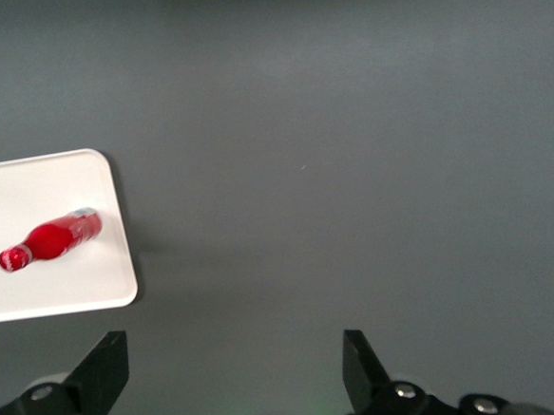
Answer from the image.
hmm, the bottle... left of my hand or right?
I'm going with left.
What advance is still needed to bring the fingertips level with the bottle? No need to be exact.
Still 0.34 meters.
